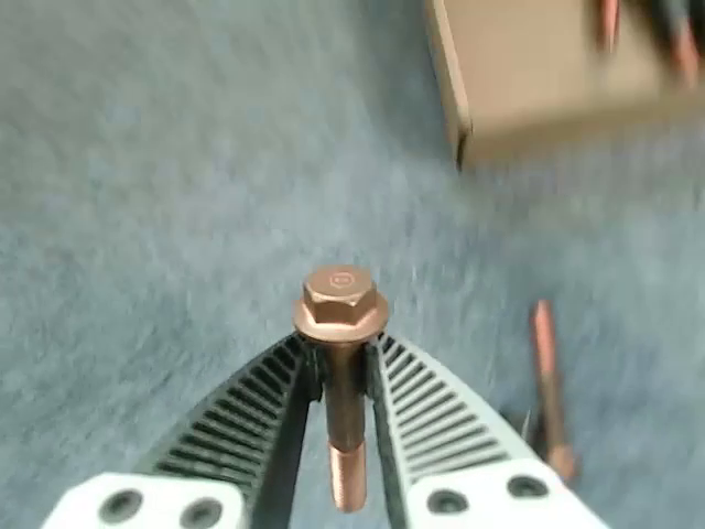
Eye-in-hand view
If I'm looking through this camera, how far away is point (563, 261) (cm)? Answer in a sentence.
Point (563, 261) has a depth from the camera of 24.4 centimetres.
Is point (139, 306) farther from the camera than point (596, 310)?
Yes.
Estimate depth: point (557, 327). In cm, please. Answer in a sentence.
The camera sees point (557, 327) at a depth of 23.9 centimetres.
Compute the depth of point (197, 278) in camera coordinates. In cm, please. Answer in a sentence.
The distance between the camera and point (197, 278) comes out to 27.2 centimetres.
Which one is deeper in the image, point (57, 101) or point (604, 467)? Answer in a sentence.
Comparing point (57, 101) and point (604, 467), the more distant object is point (57, 101).
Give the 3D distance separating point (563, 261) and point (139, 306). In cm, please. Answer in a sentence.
A string stretched from point (563, 261) to point (139, 306) would measure 22.4 centimetres.
